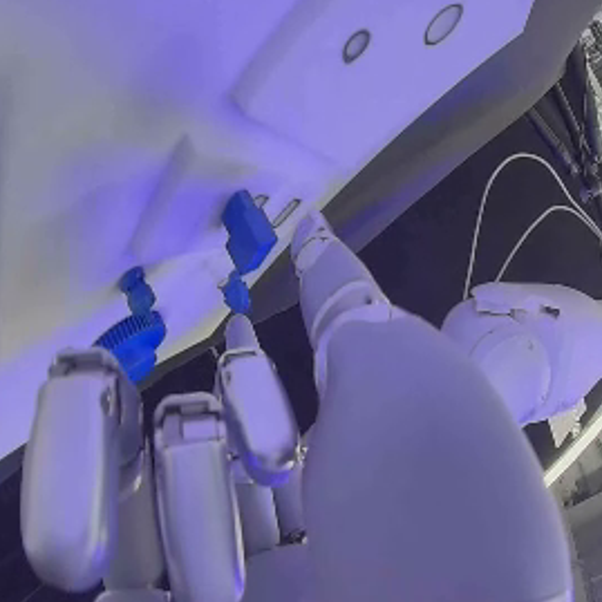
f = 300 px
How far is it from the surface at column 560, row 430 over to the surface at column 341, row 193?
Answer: It comes to 123.9 centimeters.
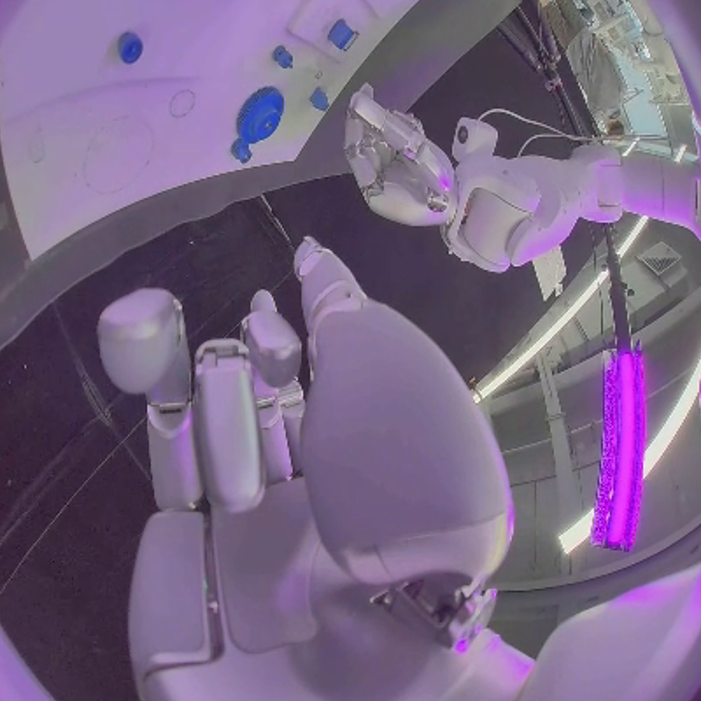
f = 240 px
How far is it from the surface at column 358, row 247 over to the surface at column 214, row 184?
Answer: It comes to 78.2 centimeters.
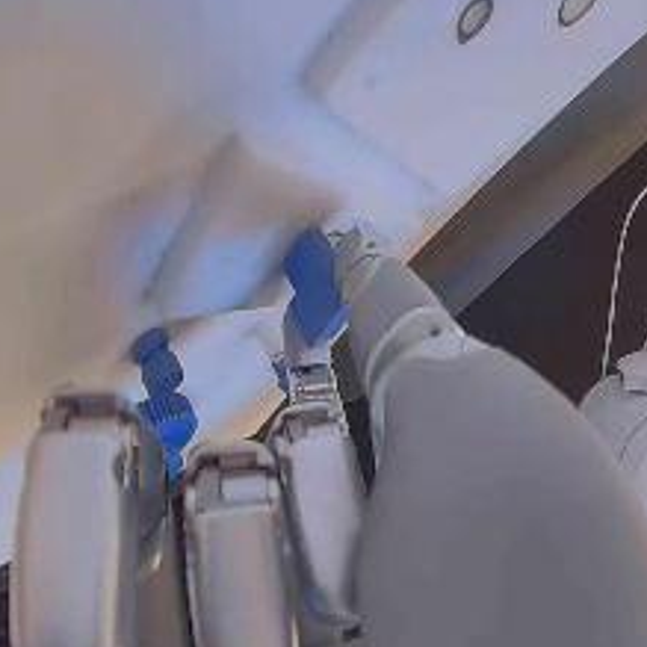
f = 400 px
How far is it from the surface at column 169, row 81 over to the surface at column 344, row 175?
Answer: It comes to 6.7 centimeters.
